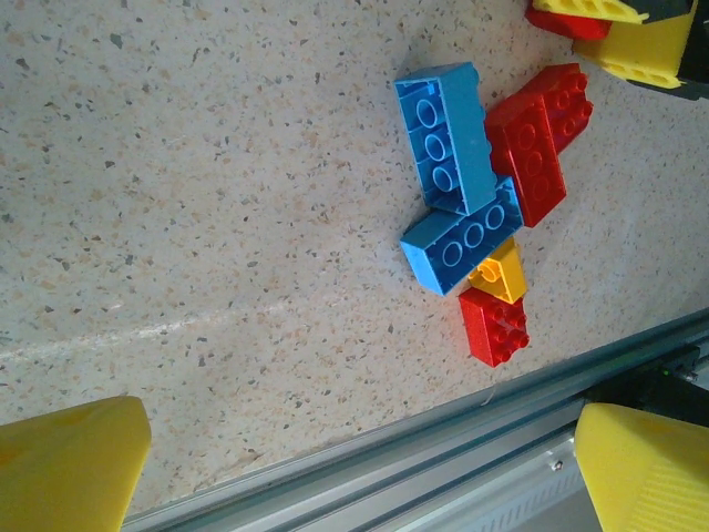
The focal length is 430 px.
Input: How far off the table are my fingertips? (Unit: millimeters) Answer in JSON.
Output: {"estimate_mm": 108}
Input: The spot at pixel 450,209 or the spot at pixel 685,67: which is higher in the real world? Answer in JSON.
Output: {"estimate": "spot at pixel 685,67"}
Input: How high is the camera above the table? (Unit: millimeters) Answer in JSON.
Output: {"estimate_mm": 174}
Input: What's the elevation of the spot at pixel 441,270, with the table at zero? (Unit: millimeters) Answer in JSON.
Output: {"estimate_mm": 19}
